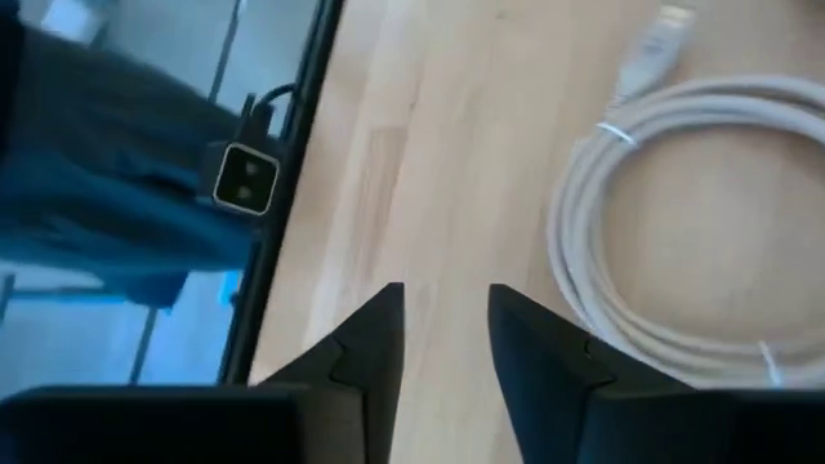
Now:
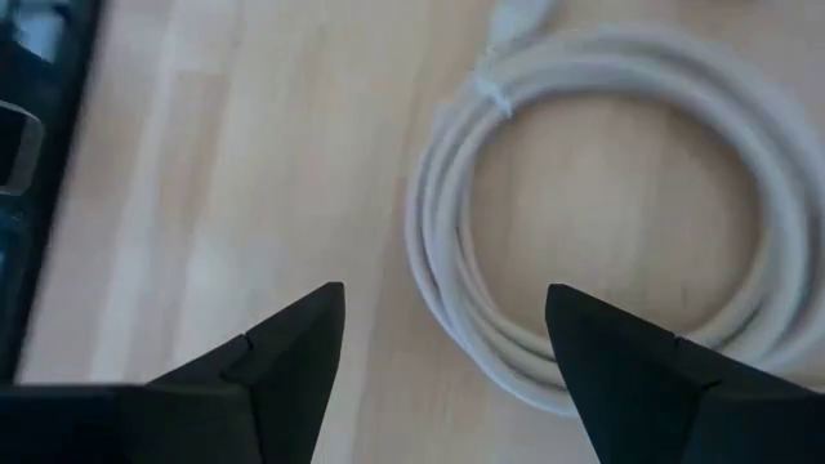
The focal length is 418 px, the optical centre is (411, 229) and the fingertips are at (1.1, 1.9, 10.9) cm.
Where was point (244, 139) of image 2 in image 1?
[419, 176]
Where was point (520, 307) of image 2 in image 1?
[649, 307]
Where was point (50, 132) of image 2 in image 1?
[283, 174]
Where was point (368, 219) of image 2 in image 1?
[515, 233]
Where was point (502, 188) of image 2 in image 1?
[630, 208]
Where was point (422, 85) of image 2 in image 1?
[560, 129]
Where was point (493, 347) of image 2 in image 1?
[628, 339]
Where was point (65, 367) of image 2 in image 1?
[283, 344]
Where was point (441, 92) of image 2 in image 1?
[578, 132]
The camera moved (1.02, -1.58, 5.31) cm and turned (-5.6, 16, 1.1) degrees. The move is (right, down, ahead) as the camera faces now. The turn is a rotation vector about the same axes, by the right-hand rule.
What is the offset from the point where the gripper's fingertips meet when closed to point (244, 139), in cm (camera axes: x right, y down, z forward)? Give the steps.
Same point in image 1: (419, 176)
Lens distortion: small
With the camera's turn undone = (419, 176) rotated by (5.6, -16, -1.1) degrees = (297, 132)
Parallax in x = 297 - 244 = 53 px
Pixels from centre = 297 - 411 = -114 px
Depth = (focal length * move right - pixels from centre * move ahead) / parallax = (418 * 1.02 - (-114) * 5.31) / 53 = (426.36 - (-605.34)) / 53 = 1031.7 / 53 = 19.5 cm
Right of the camera = (x - centre x) * depth / focal length = (244 - 411) * 19.5 / 418 = -7.8 cm
Down from the camera = (y - centre y) * depth / focal length = (139 - 229) * 19.5 / 418 = -4.2 cm
From the fingertips = (right, down, depth) - fingertips = (-7.8, -4.2, 19.5) - (1.1, 1.9, 10.9) = (-8.9, -6.1, 8.6) cm
Would closing now pinch that exact spot? no
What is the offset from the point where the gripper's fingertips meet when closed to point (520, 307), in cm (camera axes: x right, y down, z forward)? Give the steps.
Same point in image 1: (649, 307)
Lens distortion: small
With the camera's turn undone = (649, 307) rotated by (5.6, -16, -1.1) degrees = (512, 256)
Parallax in y = 256 - 307 = -51 px
Pixels from centre = 256 - 229 = 27 px
Depth = (focal length * move down - pixels from centre * move ahead) / parallax = (418 * (-1.58) - 27 * 5.31) / (-51) = (-660.44 - 143.37) / (-51) = -803.81 / (-51) = 15.8 cm
Right of the camera = (x - centre x) * depth / focal length = (520 - 411) * 15.8 / 418 = 4.1 cm
Down from the camera = (y - centre y) * depth / focal length = (307 - 229) * 15.8 / 418 = 2.9 cm
From the fingertips = (right, down, depth) - fingertips = (4.1, 2.9, 15.8) - (1.1, 1.9, 10.9) = (3.0, 1.0, 4.9) cm
Would closing now pinch that exact spot? no
